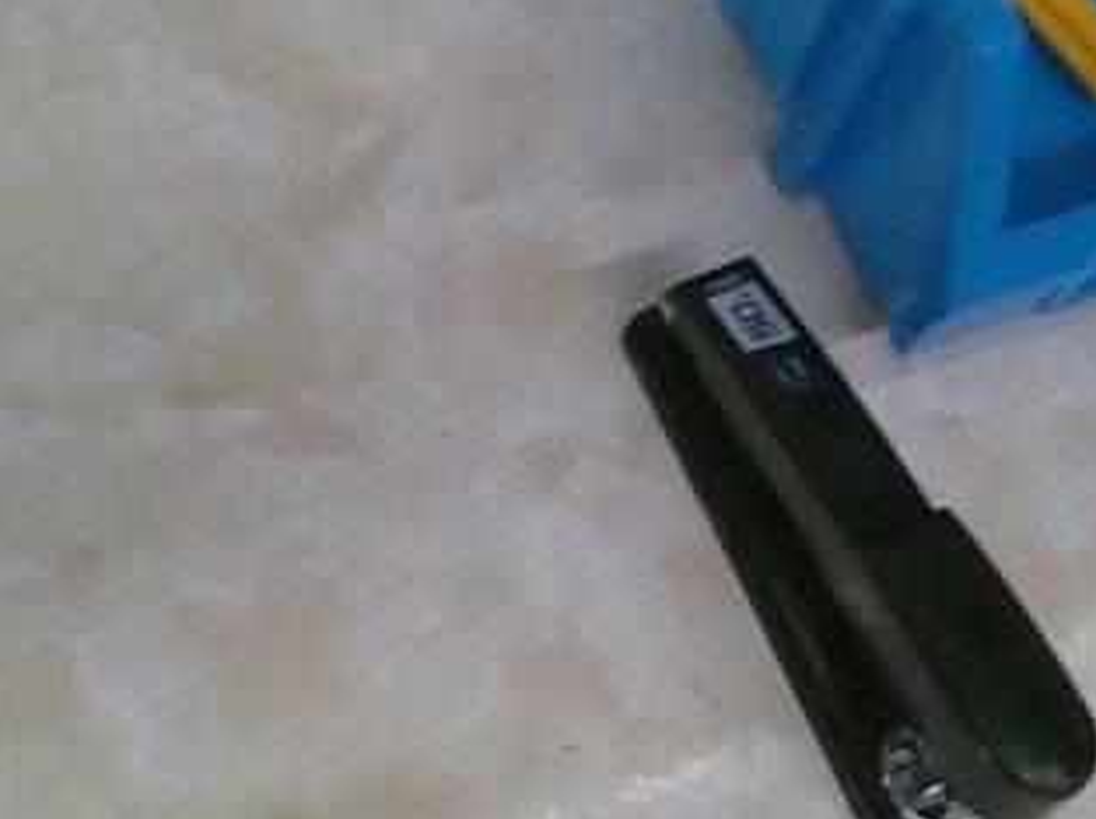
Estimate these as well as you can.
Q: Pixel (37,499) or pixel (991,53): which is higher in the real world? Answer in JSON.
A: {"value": "pixel (991,53)"}
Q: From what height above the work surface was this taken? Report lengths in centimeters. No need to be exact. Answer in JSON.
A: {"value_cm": 35}
